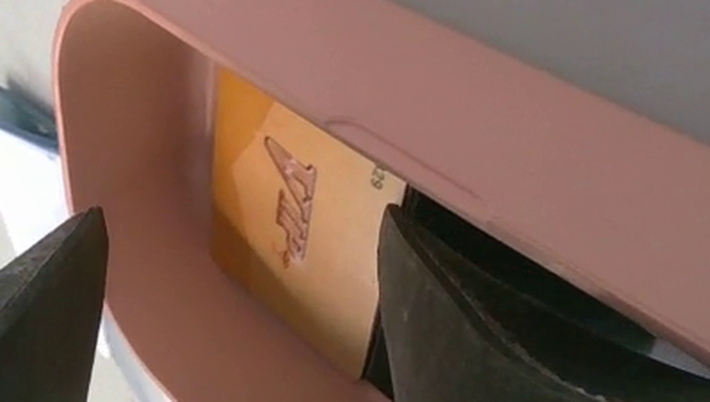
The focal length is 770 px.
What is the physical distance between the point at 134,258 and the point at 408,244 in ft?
0.315

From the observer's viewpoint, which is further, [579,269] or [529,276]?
[529,276]

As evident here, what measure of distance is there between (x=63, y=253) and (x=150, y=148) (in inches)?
3.17

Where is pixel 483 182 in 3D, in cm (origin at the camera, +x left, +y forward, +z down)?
(-1.6, 10.2, -0.3)

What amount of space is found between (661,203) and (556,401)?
43mm

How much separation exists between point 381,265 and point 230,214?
0.190ft

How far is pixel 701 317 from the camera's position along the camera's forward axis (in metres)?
0.089

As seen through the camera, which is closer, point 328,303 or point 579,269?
point 579,269

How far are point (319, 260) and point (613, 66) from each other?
7.9 centimetres

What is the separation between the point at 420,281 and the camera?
117 mm

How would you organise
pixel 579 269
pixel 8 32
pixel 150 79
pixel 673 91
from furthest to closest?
pixel 8 32, pixel 150 79, pixel 673 91, pixel 579 269

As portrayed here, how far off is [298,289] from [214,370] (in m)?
0.030

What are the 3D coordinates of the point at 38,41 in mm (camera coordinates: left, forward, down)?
(116, 264, -58)

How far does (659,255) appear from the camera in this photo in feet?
0.315

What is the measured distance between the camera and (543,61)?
0.421 ft

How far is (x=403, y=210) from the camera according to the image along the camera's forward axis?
14.4cm

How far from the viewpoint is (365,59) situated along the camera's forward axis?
0.406 feet

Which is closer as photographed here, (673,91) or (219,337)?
(673,91)

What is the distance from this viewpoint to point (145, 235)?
197mm

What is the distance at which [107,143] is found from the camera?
178mm

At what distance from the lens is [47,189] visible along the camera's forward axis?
10.98 inches

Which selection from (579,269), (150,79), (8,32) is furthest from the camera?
(8,32)

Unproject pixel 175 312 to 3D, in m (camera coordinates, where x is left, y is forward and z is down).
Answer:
(0.047, 0.196, 0.029)
